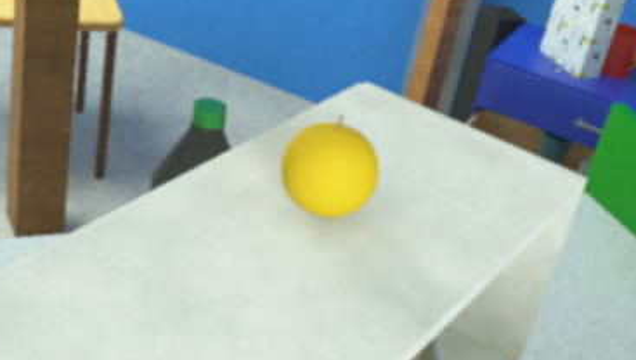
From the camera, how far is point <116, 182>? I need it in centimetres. about 293.9 cm
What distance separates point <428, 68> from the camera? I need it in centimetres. about 283.4 cm
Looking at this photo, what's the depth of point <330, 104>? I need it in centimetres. about 87.8 cm
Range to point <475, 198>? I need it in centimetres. about 78.8 cm
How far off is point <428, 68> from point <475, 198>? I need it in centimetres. about 207.6 cm
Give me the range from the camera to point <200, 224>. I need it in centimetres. about 69.0 cm
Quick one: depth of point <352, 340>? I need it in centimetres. about 61.4 cm
